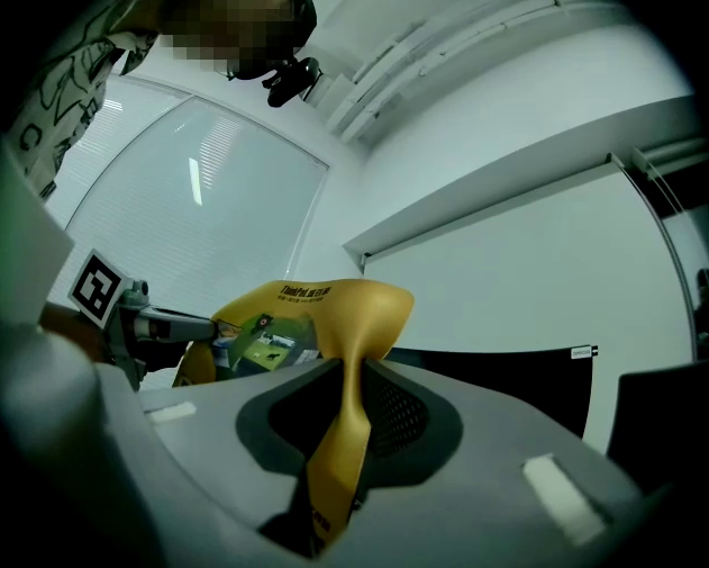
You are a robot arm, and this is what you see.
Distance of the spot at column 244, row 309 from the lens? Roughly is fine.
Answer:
Roughly 21 cm
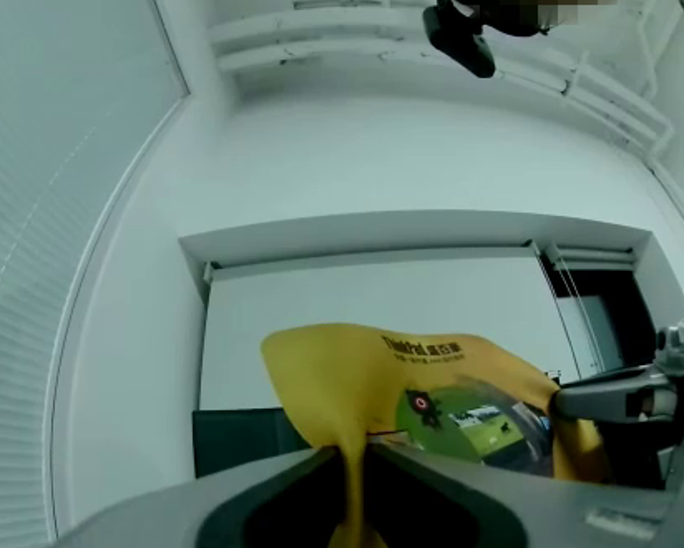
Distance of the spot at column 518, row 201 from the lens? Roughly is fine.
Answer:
Roughly 84 cm
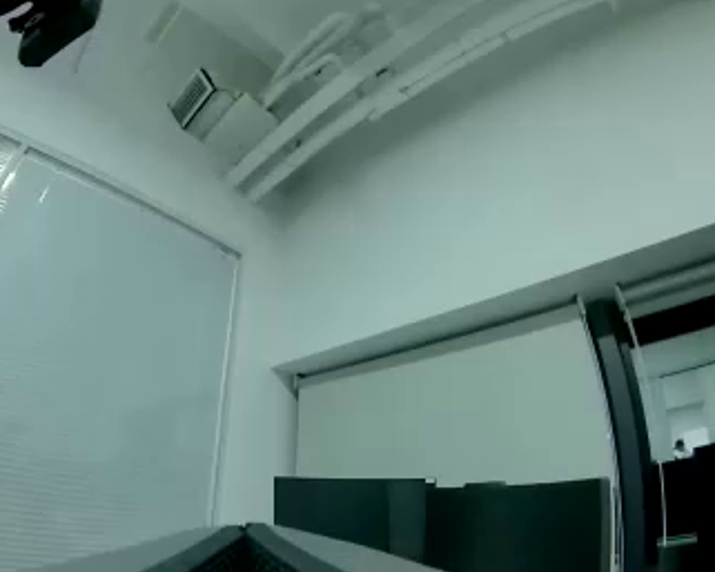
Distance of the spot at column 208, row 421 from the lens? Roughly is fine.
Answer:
Roughly 120 cm
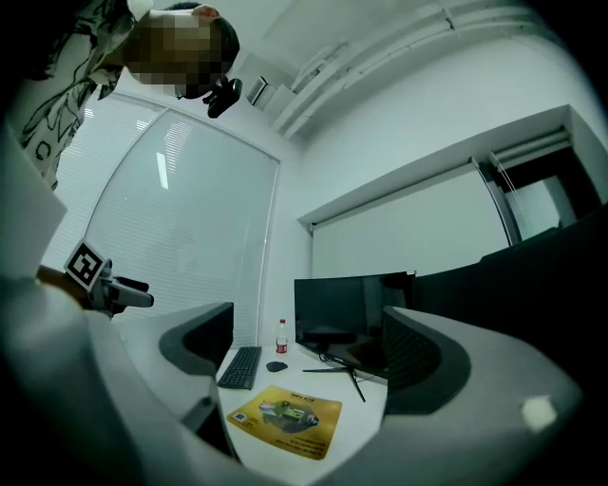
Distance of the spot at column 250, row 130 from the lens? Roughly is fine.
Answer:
Roughly 115 cm
